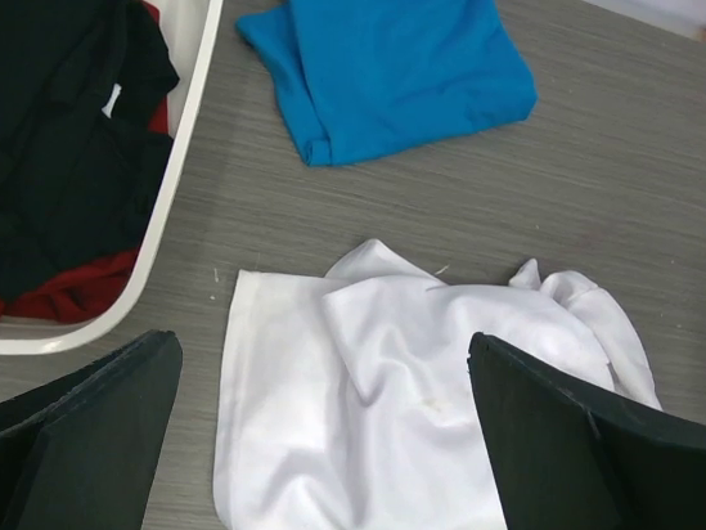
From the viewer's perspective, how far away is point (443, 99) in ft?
1.444

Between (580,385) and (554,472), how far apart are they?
1.8 cm

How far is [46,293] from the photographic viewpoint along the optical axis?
32.7 centimetres

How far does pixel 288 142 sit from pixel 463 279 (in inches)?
7.49

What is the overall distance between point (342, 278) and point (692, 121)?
0.433 metres

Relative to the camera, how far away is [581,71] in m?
0.527

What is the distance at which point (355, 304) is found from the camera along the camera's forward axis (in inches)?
14.49

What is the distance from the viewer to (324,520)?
35.7 cm

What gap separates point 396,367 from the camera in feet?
1.183

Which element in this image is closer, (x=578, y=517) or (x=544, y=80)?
(x=578, y=517)

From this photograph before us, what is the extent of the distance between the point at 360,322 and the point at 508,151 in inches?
9.30

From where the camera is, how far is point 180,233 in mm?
386

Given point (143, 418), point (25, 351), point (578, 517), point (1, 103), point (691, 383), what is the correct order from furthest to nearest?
point (691, 383) > point (1, 103) > point (25, 351) > point (143, 418) > point (578, 517)

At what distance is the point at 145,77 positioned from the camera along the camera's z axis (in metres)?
0.370

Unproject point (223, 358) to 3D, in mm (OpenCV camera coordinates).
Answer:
(-98, 70, 375)

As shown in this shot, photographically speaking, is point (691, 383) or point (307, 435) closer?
point (307, 435)

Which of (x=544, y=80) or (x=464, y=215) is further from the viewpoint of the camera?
(x=544, y=80)

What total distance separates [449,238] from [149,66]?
27.7 centimetres

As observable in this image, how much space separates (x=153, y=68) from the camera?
0.374m

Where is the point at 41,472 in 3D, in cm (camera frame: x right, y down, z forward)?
(-4.8, 3.2, 7.5)

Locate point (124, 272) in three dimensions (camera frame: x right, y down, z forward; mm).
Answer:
(-158, 5, 342)

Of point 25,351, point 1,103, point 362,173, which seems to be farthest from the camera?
point 362,173

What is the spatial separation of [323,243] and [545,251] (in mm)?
210
